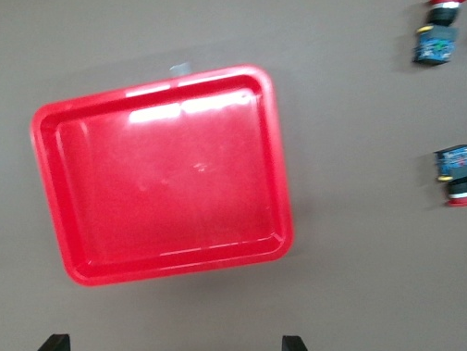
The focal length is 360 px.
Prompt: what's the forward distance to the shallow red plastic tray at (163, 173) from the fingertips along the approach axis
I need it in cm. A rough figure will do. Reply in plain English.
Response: The axial distance from the jaws to the shallow red plastic tray at (163, 173) is 36 cm.

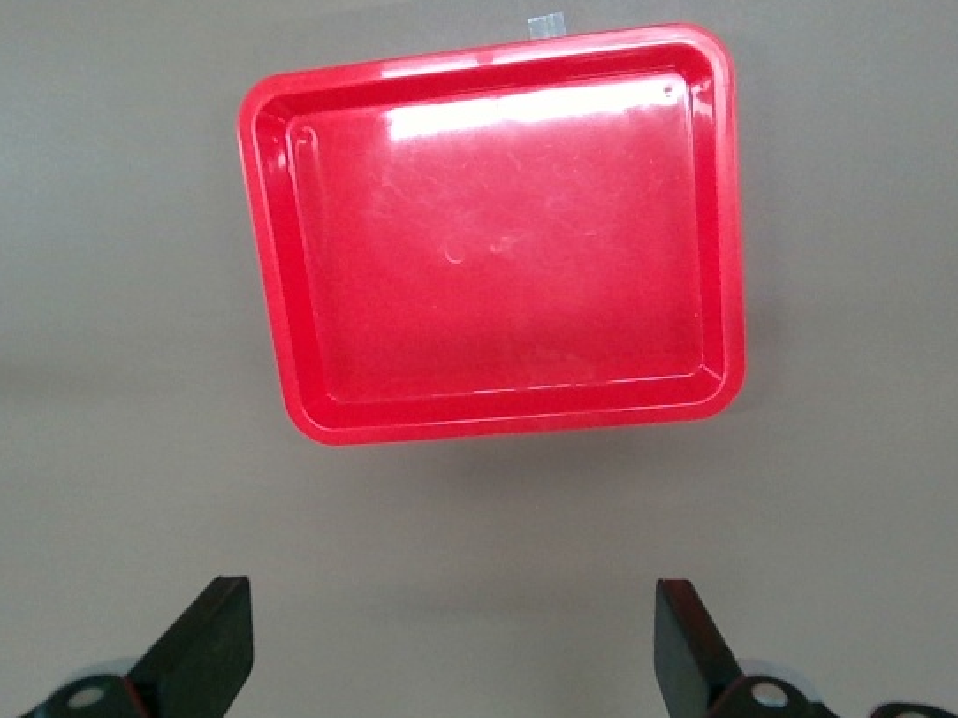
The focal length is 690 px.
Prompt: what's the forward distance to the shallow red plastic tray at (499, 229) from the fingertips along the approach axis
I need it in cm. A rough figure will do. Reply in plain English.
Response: The axial distance from the jaws to the shallow red plastic tray at (499, 229) is 34 cm.

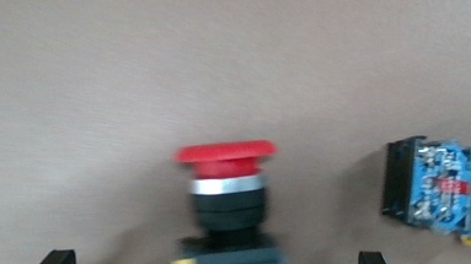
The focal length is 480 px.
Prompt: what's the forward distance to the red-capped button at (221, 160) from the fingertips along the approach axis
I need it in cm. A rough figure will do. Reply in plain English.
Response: The axial distance from the jaws to the red-capped button at (221, 160) is 2 cm.

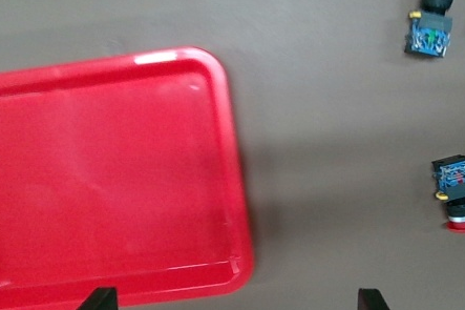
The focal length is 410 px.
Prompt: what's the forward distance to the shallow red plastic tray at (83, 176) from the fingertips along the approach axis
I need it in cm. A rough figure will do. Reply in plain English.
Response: The axial distance from the jaws to the shallow red plastic tray at (83, 176) is 28 cm.

